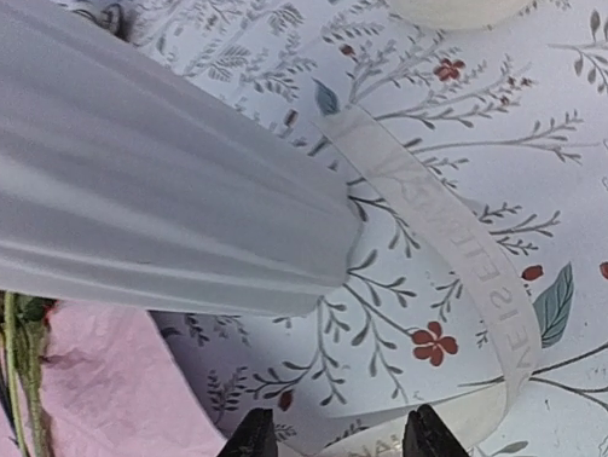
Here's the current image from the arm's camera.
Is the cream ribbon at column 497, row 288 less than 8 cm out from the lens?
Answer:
no
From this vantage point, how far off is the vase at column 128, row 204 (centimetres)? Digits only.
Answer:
9.3
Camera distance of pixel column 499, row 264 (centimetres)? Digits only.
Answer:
14.7
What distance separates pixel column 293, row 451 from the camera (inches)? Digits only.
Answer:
7.2
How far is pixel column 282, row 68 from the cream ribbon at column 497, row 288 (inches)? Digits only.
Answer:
7.1
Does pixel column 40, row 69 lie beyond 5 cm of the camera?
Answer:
yes
